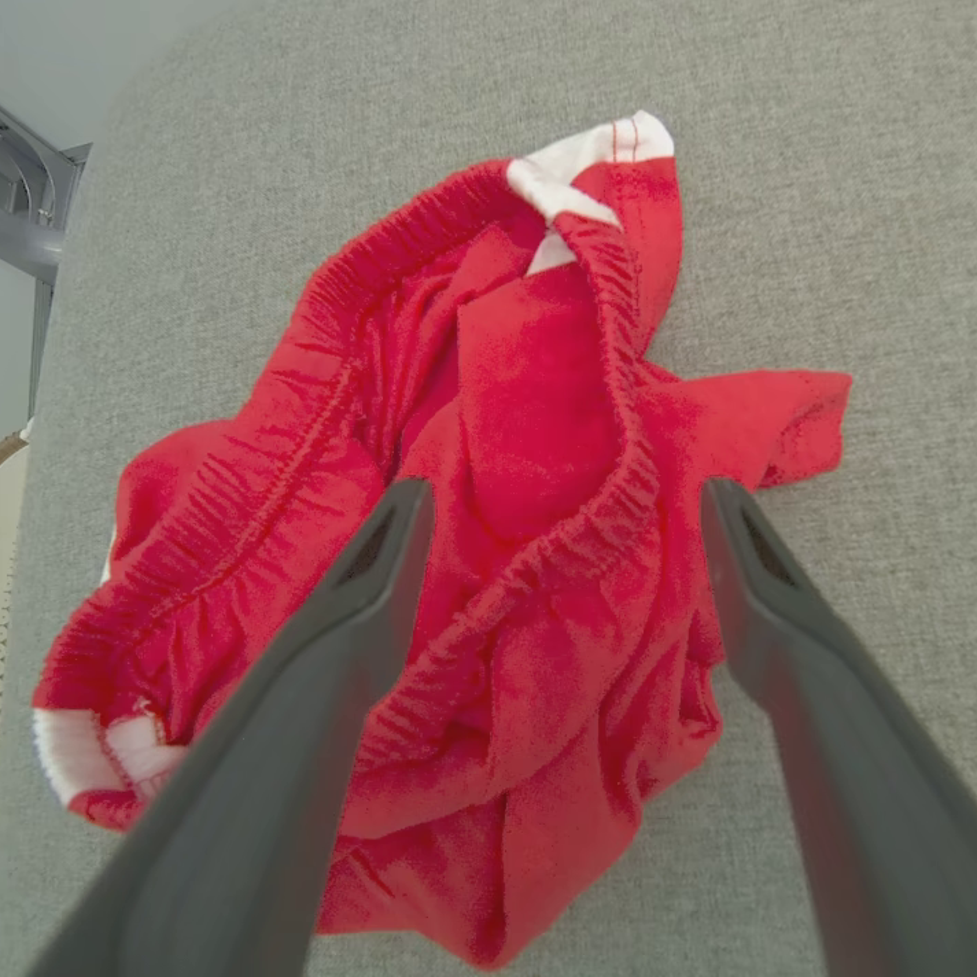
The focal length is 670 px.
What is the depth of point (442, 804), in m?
0.13
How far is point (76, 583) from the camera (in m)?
0.22
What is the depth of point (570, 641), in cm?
13.1
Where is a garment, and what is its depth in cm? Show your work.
Pixel: (456, 375)
Endpoints: (265, 369), (682, 774)
Size in pixels = √((682 - 265)² + (774 - 369)²) = 581 px
Real size ≈ 12.1 cm
Distance from the camera = focal length · real size / size in pixels = 670 · 12.1 / 581 = 14.0 cm
